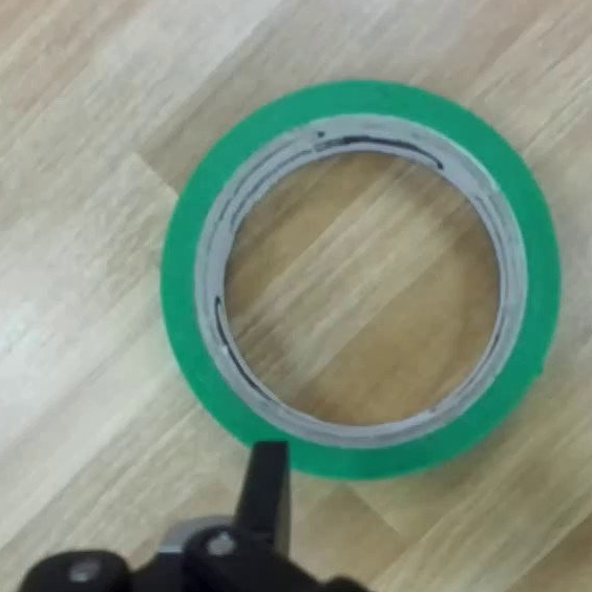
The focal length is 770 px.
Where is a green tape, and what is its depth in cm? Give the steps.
Pixel: (338, 118)
Edge pixels: (183, 193), (542, 366)
Span in the image = sqrt((542 - 183)^2 + (366 - 193)^2) = 399 px
True span ≈ 9.9 cm
Depth = focal length * true span / span in the image = 770 * 9.9 / 399 = 19.1 cm
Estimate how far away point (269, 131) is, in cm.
19.2
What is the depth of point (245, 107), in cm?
21.6
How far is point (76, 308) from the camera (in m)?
0.221
